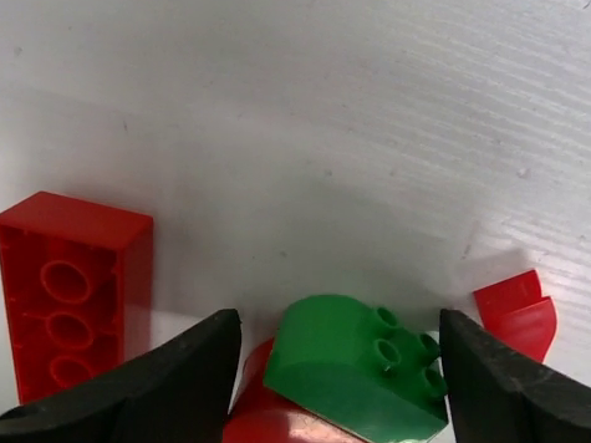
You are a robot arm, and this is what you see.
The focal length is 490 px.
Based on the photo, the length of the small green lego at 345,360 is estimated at 5.1 cm.
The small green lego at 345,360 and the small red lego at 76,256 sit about 7.2 cm from each other.
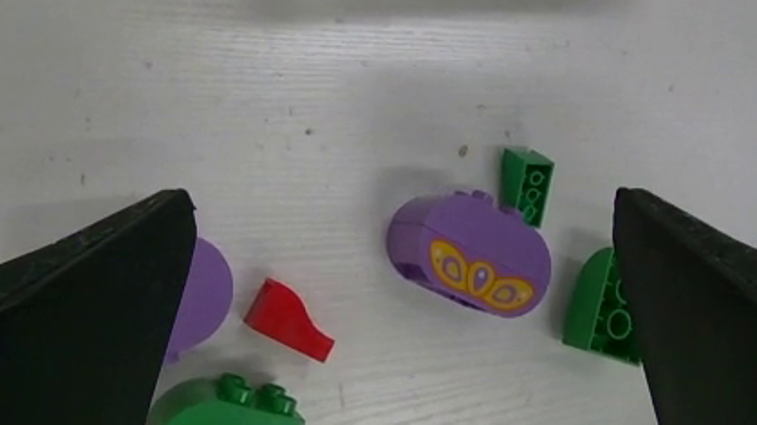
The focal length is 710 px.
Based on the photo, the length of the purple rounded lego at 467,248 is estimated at 6.8 cm.
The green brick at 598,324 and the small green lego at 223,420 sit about 16.8 cm from each other.
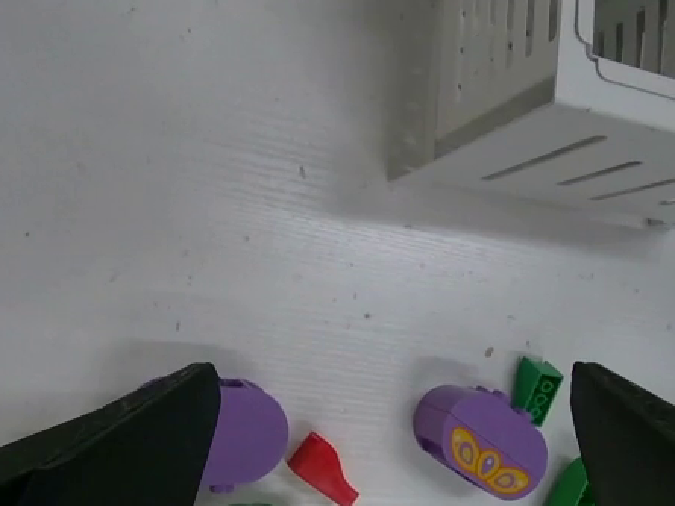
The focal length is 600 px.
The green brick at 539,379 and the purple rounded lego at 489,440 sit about 4.8 cm from each other.
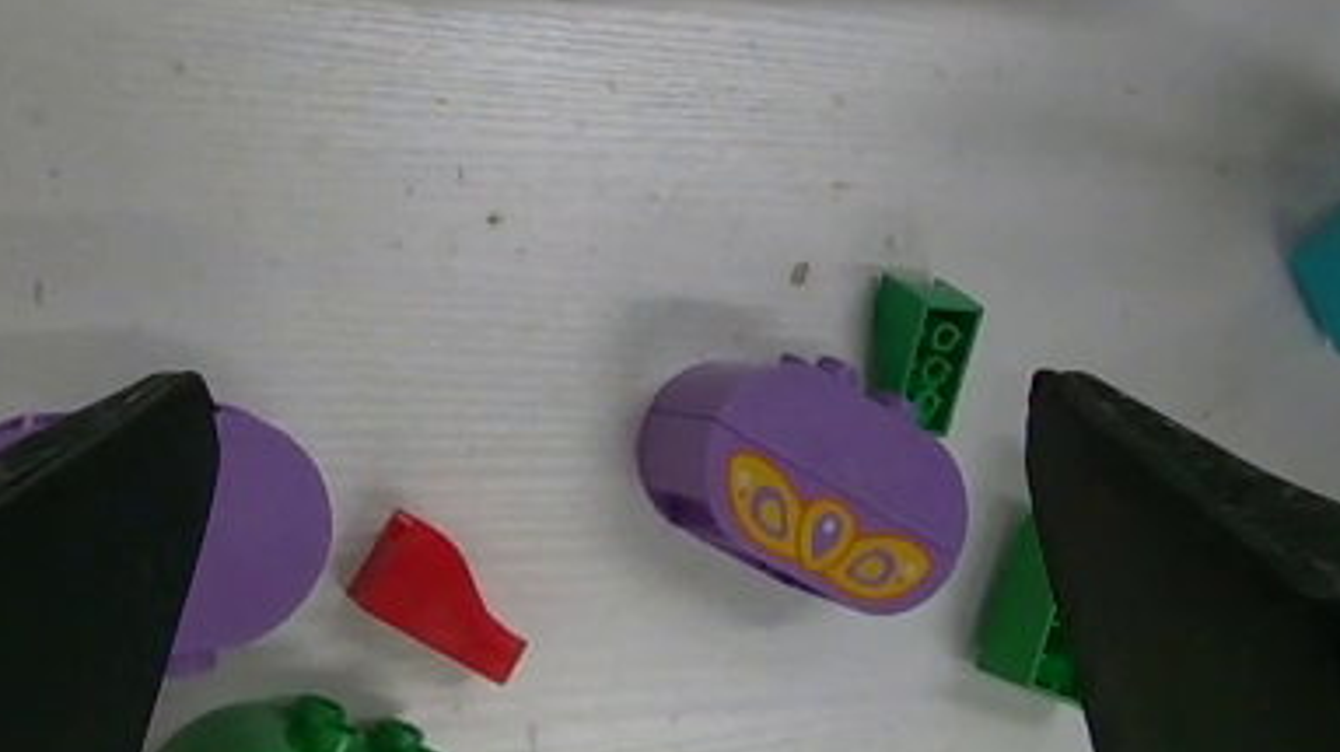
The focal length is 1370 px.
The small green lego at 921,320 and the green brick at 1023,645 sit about 7.7 cm from each other.
